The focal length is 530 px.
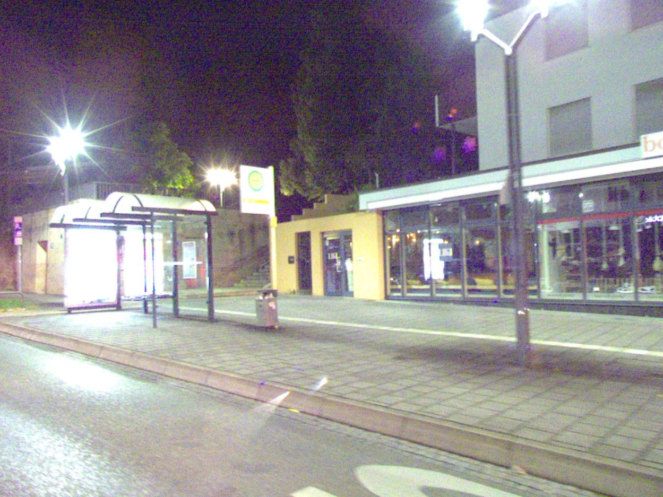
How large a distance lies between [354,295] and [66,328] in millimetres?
8607

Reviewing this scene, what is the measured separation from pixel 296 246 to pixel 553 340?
40.2 feet

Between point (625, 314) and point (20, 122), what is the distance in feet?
192

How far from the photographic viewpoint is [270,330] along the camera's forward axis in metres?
10.6

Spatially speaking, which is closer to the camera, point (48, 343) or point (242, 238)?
point (48, 343)

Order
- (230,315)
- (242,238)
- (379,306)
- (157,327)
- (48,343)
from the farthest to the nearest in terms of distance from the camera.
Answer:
1. (242,238)
2. (379,306)
3. (230,315)
4. (157,327)
5. (48,343)

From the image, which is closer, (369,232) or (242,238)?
(369,232)

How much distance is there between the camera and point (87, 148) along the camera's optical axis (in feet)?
146

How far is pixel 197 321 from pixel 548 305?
8.25 meters

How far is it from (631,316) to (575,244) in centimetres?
212

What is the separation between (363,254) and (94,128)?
36617 mm

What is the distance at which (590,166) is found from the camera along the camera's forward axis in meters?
11.0

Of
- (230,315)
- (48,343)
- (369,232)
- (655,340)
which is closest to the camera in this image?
(655,340)

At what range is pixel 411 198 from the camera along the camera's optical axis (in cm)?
1483

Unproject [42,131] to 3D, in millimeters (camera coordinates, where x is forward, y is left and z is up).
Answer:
(54520, 29107, 11448)

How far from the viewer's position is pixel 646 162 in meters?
10.2

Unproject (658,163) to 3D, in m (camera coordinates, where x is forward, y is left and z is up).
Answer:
(10.07, -6.37, 1.61)

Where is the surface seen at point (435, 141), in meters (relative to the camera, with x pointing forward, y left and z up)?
(24.09, -4.79, 4.76)

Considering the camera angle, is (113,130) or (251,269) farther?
(113,130)

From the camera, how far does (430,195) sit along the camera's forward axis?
14316 millimetres

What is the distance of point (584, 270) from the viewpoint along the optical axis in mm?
11703

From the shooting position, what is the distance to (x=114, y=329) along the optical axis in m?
10.8

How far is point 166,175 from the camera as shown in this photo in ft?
106
